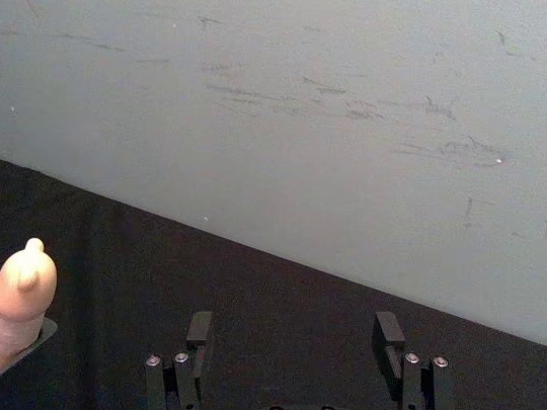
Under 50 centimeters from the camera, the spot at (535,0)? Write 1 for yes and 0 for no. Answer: 1
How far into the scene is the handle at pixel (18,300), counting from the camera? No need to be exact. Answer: The handle at pixel (18,300) lies at roughly 12 centimeters from the camera.
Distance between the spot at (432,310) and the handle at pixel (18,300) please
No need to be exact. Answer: The spot at (432,310) and the handle at pixel (18,300) are 34 centimeters apart.
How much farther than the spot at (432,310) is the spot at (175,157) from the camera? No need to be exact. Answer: Taking the spot at (432,310) as the reference, the spot at (175,157) is farther away by 7 centimeters.
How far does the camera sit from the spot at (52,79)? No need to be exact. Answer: The camera is separated from the spot at (52,79) by 46 centimeters.
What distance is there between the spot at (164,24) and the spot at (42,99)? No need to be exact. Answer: The spot at (42,99) lies at a distance from the spot at (164,24) of about 20 centimeters.
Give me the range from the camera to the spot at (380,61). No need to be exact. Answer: Measured from the camera, the spot at (380,61) is 33 centimeters away.
